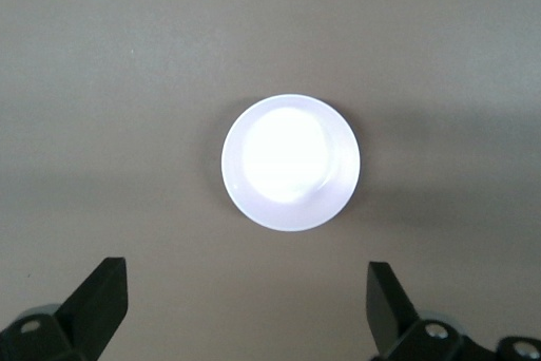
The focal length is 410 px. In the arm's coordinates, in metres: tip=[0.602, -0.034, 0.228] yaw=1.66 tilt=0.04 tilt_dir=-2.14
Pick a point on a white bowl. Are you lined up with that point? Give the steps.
White bowl: at (289, 159)
Going straight down, the gripper lands at: (271, 180)
Error right in the image ≈ 0.018 m
Error up in the image ≈ 0.020 m
Image right, in the arm's axes = (cos(yaw), sin(yaw)) = (cos(1.66), sin(1.66)) = (-0.089, 0.996)
Image up, in the arm's axes = (-sin(yaw), cos(yaw)) = (-0.996, -0.089)
Move = error right * image right + error up * image up = 0.018 * (-0.089, 0.996) + 0.020 * (-0.996, -0.089) = (-0.022, 0.016) m
New position = tip + move = (0.602, -0.034) + (-0.022, 0.016) = (0.580, -0.018) m
Length of the move = sqrt((-0.022)^2 + 0.016^2) = 0.027 m
Lined up (within 0.02 m)? 0.027 >= 0.02, so no
